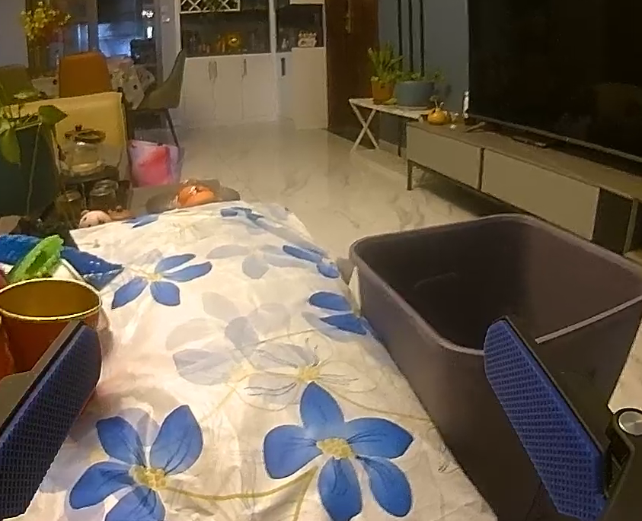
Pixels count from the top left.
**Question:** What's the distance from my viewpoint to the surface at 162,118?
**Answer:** roughly 391.8 cm

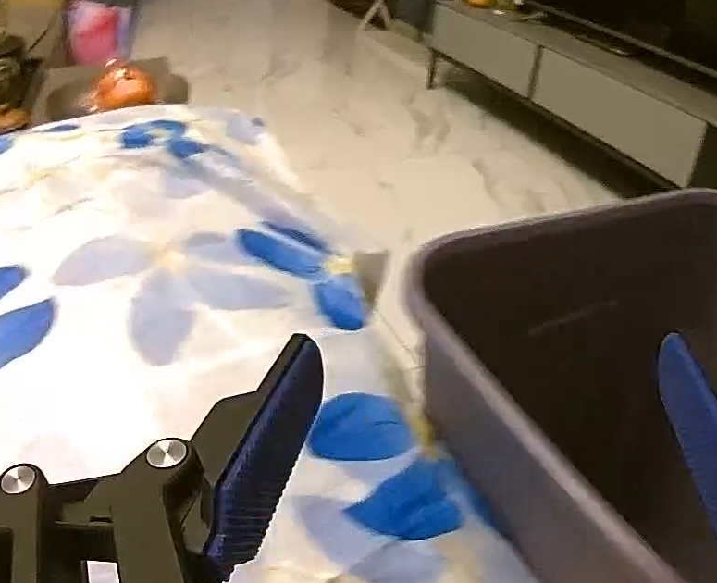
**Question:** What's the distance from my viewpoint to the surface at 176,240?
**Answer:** roughly 24.4 cm

